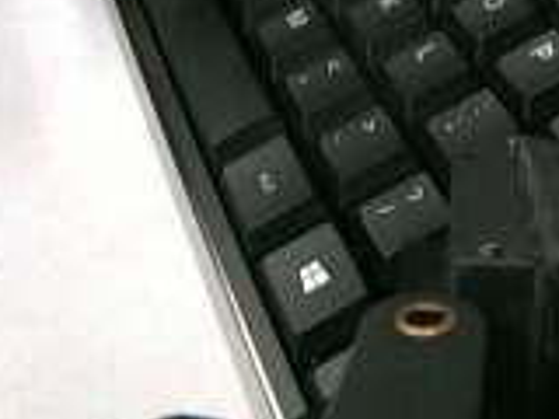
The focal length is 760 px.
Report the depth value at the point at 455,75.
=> 147 millimetres from the camera.
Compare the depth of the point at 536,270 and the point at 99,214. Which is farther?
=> The point at 99,214 sits farther back.
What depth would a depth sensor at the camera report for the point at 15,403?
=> Roughly 168 millimetres.
